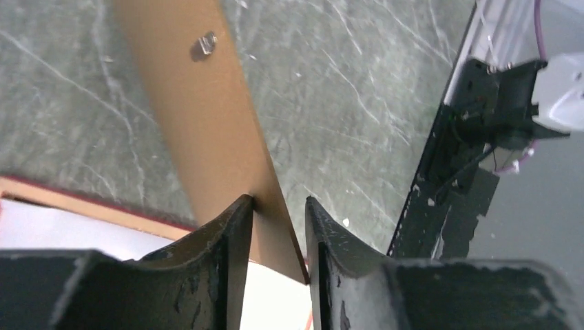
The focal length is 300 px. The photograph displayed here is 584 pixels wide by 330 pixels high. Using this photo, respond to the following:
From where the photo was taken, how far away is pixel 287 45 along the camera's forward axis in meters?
0.42

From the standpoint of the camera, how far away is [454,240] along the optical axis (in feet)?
1.42

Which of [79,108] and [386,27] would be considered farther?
[386,27]

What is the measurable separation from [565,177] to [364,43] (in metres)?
0.38

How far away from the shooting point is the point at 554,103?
275 millimetres

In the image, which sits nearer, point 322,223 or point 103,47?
point 322,223

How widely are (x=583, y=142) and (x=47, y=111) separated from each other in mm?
783

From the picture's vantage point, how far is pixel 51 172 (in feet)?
1.22

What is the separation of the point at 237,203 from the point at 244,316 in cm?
32.8

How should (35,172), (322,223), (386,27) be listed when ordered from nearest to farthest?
1. (322,223)
2. (35,172)
3. (386,27)

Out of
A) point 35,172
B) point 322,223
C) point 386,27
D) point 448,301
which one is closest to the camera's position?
point 448,301

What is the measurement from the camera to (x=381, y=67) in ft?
1.42

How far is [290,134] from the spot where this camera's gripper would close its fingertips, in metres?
0.27

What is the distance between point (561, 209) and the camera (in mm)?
462

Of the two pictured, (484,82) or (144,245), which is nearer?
(144,245)

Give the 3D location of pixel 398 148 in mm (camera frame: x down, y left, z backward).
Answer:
(-26, -156, -433)

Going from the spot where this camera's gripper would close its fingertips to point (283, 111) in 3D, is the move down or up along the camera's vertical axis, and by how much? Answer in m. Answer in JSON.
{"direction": "up", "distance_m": 0.095}

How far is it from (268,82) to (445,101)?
0.27 metres

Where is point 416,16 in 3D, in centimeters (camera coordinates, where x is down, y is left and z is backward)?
(-22.8, -19.0, -44.4)

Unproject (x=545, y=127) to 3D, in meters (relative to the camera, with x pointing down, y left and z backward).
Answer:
(-0.040, -0.259, -0.299)

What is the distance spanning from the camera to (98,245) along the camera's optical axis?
376 millimetres

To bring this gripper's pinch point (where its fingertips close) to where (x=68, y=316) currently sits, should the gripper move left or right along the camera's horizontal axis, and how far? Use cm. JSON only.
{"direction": "left", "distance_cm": 1.7}

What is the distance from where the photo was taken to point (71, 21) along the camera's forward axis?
38.1 cm

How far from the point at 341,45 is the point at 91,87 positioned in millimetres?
342

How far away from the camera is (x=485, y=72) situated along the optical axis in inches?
17.56

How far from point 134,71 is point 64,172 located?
0.517 feet

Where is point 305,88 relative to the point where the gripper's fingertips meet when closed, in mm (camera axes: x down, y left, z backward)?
(-128, -26, -269)
